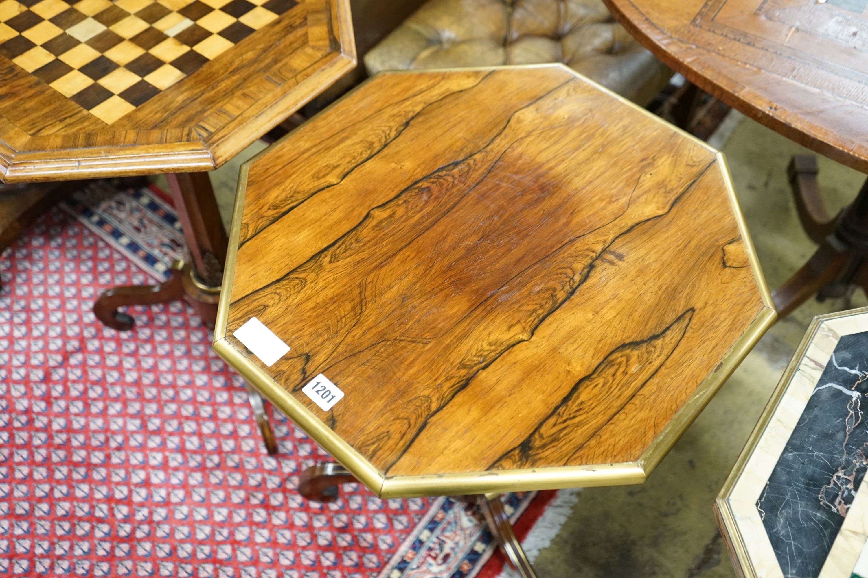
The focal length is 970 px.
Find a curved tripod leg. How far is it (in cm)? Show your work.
Location: (137, 298)
Edges: (96, 316), (182, 278)
Apparent span = sqrt((182 - 96)**2 + (316 - 278)**2) = 94 px
Actual span ~ 13.0 cm
Distance from the camera = focal length * actual span / apparent span = 970 * 13.0 / 94 = 134.1 cm
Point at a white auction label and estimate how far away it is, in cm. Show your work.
Location: (261, 341)
Edges: (241, 326), (282, 356)
Apparent span = sqrt((282 - 241)**2 + (356 - 326)**2) = 51 px
Actual span ~ 4.6 cm
Distance from the camera = focal length * actual span / apparent span = 970 * 4.6 / 51 = 87.5 cm
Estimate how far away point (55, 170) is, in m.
0.929
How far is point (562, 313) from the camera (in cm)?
90.0
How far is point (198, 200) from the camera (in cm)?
115.7
